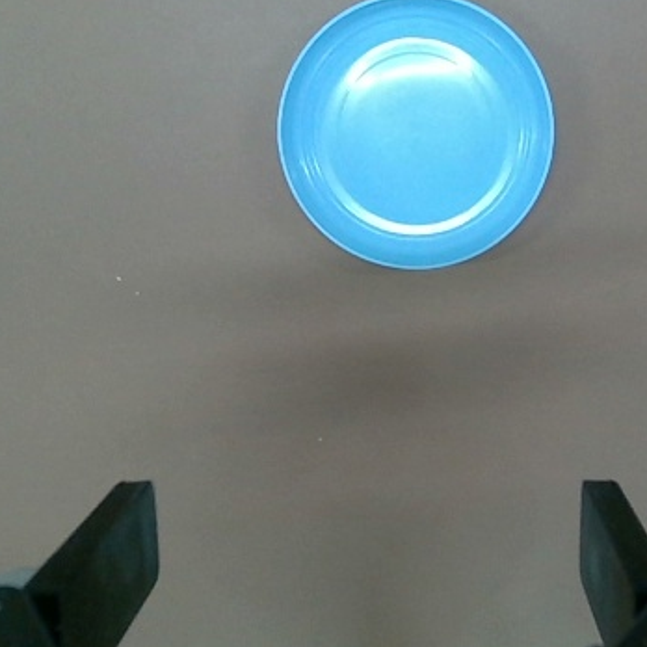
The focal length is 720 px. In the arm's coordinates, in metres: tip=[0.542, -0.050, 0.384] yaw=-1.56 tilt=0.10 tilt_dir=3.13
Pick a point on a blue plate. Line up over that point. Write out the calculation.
Blue plate: pixel (417, 125)
Going straight down, the gripper lands at: (403, 211)
Gap right in the picture ≈ 0.012 m
Gap up in the picture ≈ 0.064 m
Picture right, in the arm's axes = (cos(yaw), sin(yaw)) = (cos(-1.56), sin(-1.56)) = (0.011, -1.000)
Picture up, in the arm's axes = (-sin(yaw), cos(yaw)) = (1.000, 0.011)
Move = gap right × picture right + gap up × picture up = 0.012 × (0.011, -1.000) + 0.064 × (1.000, 0.011) = (0.064, -0.011) m
New position = tip + move = (0.542, -0.050) + (0.064, -0.011) = (0.606, -0.061) m
Distance to move = √(0.064² + (-0.011)²) = 0.065 m
Lined up before the move (within 0.02 m)? 0.065 ≥ 0.02, so no
